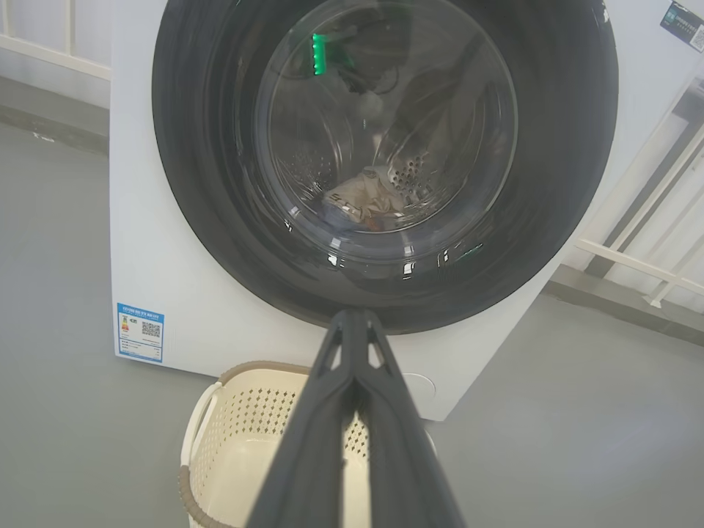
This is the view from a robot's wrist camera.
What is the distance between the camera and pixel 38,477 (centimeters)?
42.2 centimeters.
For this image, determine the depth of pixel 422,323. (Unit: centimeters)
48.6 centimeters.
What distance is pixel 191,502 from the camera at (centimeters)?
33.2 centimeters.
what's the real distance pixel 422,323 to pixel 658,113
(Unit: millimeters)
376 millimeters.
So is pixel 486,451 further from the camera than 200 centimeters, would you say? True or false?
False.
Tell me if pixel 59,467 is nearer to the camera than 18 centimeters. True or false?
False.
